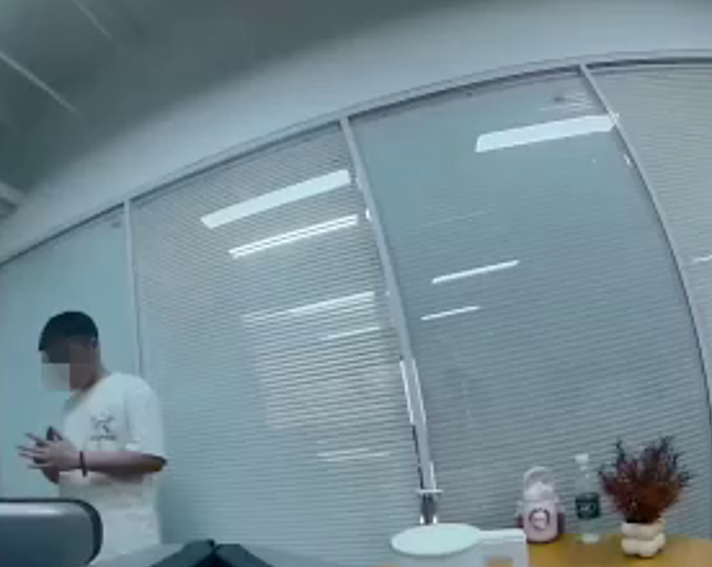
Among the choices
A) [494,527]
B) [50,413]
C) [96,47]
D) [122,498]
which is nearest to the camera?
[122,498]

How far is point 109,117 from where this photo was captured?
6.030 ft

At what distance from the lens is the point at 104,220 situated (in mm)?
1639

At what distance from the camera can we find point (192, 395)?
1.366m

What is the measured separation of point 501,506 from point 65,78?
10.546ft

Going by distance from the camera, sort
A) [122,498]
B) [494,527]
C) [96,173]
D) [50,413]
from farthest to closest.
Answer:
1. [96,173]
2. [50,413]
3. [494,527]
4. [122,498]

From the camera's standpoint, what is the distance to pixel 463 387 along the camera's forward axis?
1.304m

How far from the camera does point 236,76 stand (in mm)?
1792

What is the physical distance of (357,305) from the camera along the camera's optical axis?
4.663 feet

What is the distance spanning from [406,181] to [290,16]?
1149 millimetres

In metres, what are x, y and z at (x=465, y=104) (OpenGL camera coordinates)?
(0.464, 0.718, -1.617)

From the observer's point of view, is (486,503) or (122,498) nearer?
(122,498)

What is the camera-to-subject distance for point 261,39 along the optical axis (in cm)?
184.7

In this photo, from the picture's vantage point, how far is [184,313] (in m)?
1.467

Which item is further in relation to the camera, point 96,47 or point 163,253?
point 96,47

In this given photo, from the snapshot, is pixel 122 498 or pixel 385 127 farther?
pixel 385 127

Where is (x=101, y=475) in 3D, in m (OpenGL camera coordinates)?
(-0.750, -0.588, -0.918)

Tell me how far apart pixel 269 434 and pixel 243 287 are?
0.574 meters

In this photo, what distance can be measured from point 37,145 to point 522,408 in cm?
286.9

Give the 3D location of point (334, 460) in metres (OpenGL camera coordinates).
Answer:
(-0.051, -0.601, -1.271)

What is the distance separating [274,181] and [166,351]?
838 mm

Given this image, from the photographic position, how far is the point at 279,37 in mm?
1838

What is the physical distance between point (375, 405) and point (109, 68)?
2.423 metres
